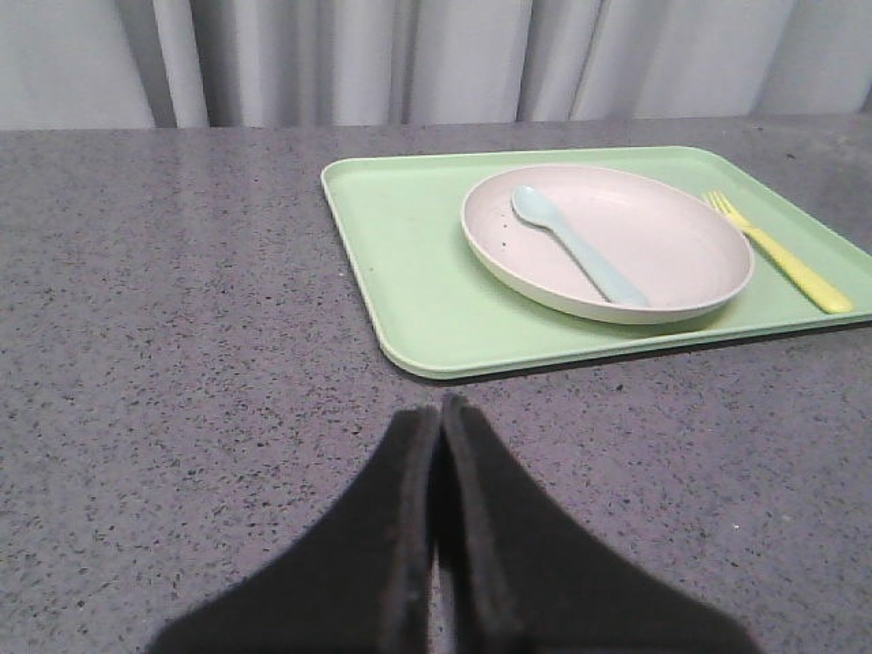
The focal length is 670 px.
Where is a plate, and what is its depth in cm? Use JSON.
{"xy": [671, 244], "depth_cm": 49.4}
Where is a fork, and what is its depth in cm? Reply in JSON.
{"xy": [812, 285], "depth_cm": 46.2}
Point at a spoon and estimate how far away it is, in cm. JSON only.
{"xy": [532, 205], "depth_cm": 51.1}
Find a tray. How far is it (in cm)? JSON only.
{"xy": [446, 320], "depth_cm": 40.5}
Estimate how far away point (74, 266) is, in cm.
41.8
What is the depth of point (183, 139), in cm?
58.4
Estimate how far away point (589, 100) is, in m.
0.72
